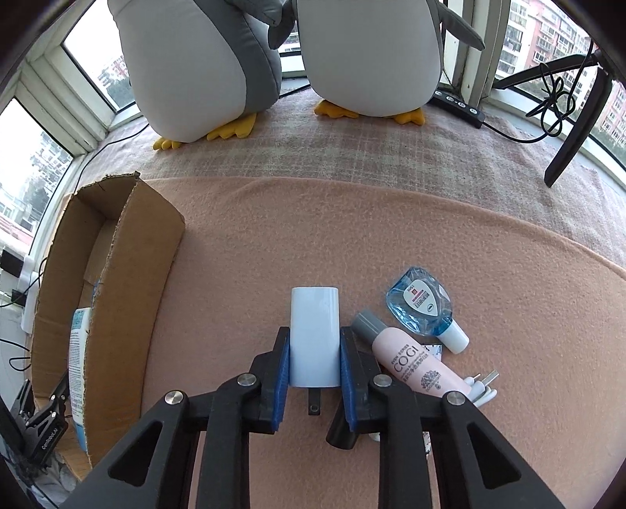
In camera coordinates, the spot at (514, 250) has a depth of 13 cm.
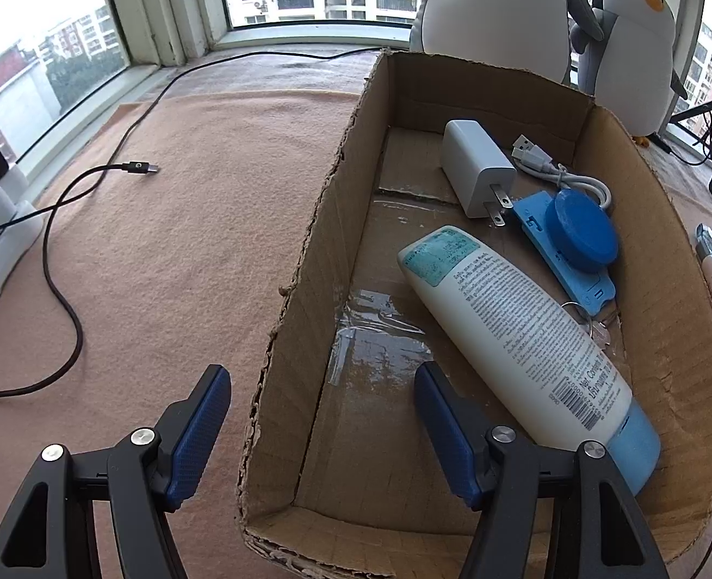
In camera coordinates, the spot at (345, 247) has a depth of 14 cm.
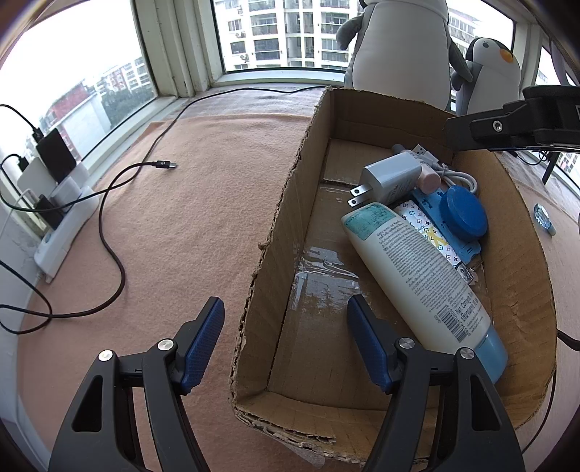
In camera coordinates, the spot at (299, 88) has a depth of 35 cm.
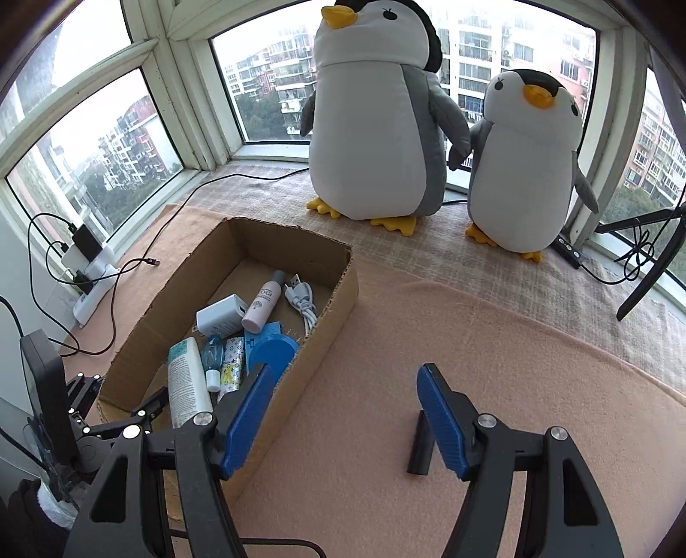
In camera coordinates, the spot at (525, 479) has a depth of 14 cm.
